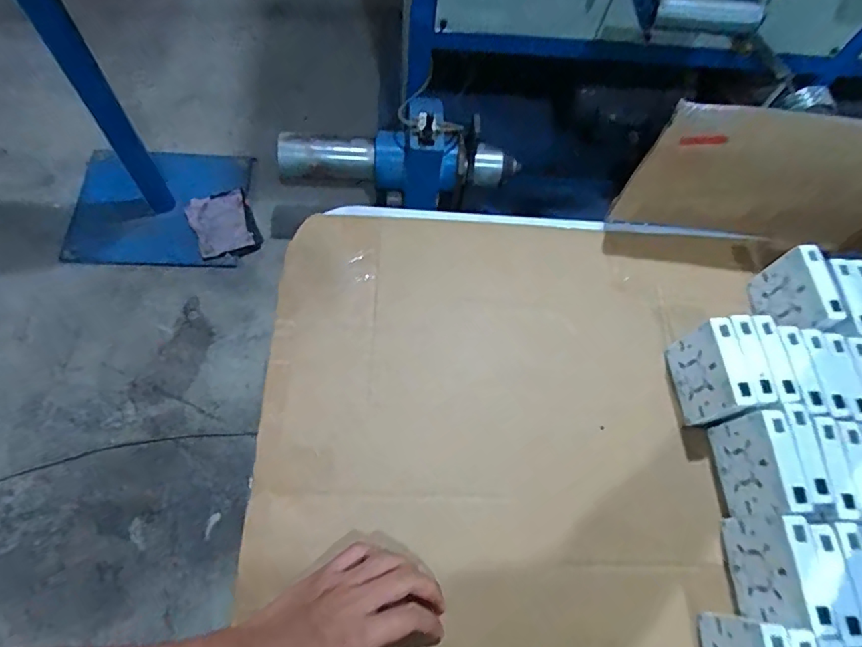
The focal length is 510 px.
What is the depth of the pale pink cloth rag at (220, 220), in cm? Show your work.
Edge pixels: (211, 196), (228, 254)
True size ≈ 16.8 cm
Size in the image = sqrt((228 - 211)^2 + (254 - 196)^2) = 60 px
Depth = focal length * true size / size in the image = 510 * 16.8 / 60 = 142.8 cm
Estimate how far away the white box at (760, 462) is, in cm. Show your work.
Edge pixels: (749, 412), (778, 514)
True size ≈ 9.8 cm
Size in the image = sqrt((778 - 749)^2 + (514 - 412)^2) = 106 px
Depth = focal length * true size / size in the image = 510 * 9.8 / 106 = 47.2 cm
